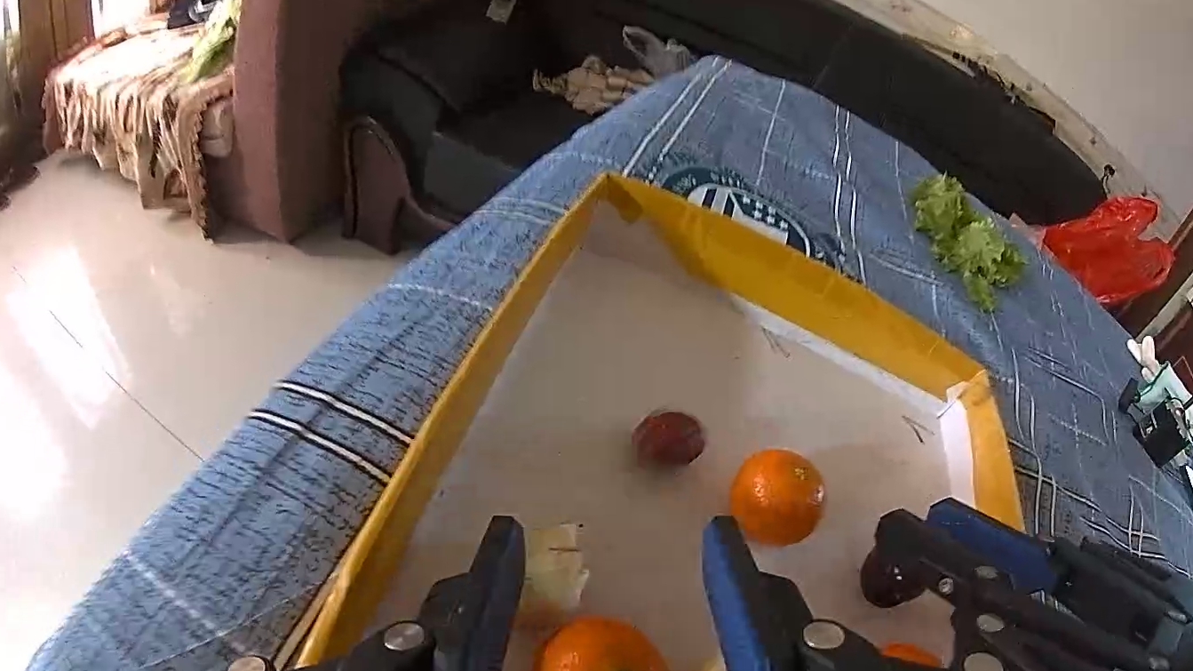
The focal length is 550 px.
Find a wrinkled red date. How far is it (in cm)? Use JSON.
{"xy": [667, 437], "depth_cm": 18.9}
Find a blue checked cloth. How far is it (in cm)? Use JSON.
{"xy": [263, 502], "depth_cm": 14.1}
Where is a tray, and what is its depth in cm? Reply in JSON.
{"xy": [796, 275], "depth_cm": 24.9}
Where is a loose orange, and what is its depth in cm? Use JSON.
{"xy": [775, 498], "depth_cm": 17.6}
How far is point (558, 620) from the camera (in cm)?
13.4
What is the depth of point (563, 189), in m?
0.291
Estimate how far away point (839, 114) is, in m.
0.540
